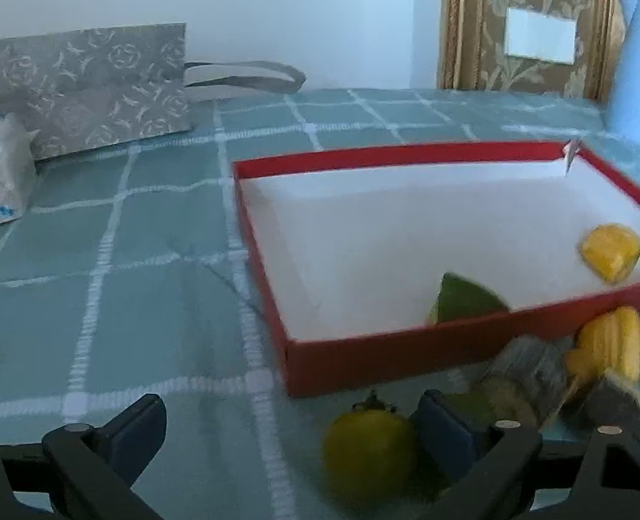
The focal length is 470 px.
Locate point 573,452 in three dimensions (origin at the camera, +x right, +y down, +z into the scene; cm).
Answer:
(5.6, 4.1, 8.5)

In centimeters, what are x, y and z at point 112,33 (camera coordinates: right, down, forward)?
(-20.3, -23.1, 39.8)

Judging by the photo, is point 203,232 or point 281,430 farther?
point 203,232

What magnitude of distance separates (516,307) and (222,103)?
452mm

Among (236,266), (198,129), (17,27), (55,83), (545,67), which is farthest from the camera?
(545,67)

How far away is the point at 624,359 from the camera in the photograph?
185 millimetres

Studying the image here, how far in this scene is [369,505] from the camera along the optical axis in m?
0.156

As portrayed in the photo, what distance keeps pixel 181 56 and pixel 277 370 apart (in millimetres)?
366

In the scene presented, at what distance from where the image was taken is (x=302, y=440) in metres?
0.183

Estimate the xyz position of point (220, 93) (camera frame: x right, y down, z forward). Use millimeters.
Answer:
(-135, -233, 612)

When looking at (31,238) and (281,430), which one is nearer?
(281,430)

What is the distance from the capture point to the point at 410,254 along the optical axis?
292mm

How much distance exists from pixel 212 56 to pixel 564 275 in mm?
652

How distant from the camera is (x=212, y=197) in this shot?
0.355 metres

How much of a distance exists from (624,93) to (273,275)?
24.36 inches

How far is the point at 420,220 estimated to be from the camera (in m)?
0.328

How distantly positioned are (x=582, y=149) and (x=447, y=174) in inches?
5.90

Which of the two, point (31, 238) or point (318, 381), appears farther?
point (31, 238)

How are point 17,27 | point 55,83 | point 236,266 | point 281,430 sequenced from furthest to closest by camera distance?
point 17,27, point 55,83, point 236,266, point 281,430

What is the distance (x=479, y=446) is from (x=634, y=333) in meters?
0.148

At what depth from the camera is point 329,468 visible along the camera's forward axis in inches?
6.18

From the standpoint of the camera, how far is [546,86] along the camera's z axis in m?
0.801

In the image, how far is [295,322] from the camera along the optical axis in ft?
0.784
